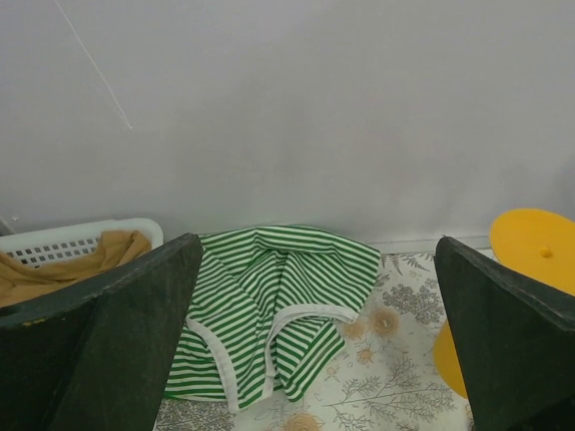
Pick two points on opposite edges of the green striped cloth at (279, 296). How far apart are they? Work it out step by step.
True size ≈ 23.3 cm
Endpoints: (255, 401), (295, 227)
Size in the image = √((295 - 255)² + (401 - 227)²) = 179 px
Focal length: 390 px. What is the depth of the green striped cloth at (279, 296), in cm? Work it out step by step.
Depth = focal length · true size / size in the image = 390 · 23.3 / 179 = 50.8 cm
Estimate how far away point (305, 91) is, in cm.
42.1
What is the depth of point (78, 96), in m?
0.399
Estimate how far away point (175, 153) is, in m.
0.465
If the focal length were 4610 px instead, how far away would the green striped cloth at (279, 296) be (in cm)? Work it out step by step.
Depth = focal length · true size / size in the image = 4610 · 23.3 / 179 = 600.1 cm
